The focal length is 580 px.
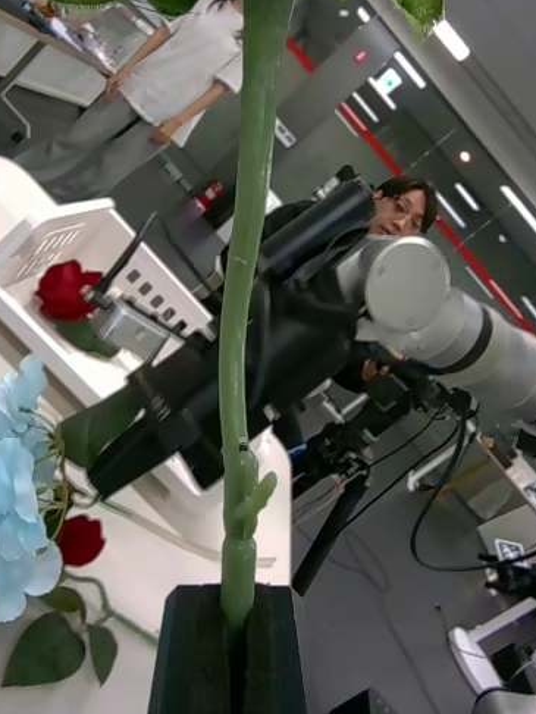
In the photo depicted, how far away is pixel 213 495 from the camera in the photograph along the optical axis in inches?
25.11

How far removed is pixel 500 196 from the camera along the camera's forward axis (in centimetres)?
464.9

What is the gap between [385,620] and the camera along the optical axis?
3033 millimetres

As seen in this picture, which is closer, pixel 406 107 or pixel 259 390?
pixel 259 390

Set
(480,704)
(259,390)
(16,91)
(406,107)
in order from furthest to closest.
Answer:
1. (406,107)
2. (16,91)
3. (480,704)
4. (259,390)

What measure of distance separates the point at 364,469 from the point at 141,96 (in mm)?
1980

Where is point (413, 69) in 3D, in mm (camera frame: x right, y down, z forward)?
(1178, -2331, 4550)

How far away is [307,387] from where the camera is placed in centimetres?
40.1

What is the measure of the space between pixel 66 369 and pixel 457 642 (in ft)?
11.84

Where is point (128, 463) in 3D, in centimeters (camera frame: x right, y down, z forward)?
(-9.3, 7.1, 38.6)

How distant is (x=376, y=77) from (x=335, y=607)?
12.998 ft

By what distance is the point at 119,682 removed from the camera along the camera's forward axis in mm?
446

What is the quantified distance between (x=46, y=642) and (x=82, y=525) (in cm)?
8.6

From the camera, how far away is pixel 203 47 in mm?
2357

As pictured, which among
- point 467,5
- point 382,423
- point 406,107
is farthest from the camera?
point 406,107

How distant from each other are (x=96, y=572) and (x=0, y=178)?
0.63 meters

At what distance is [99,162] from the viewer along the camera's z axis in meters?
2.59

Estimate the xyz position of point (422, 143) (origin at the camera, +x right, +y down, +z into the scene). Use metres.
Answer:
(1.264, -1.761, 4.671)

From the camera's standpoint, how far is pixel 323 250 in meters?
0.40

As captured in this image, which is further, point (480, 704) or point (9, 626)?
point (480, 704)

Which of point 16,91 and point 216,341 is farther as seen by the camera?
point 16,91

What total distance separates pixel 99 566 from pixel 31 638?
10.3cm

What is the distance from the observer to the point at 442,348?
0.43m
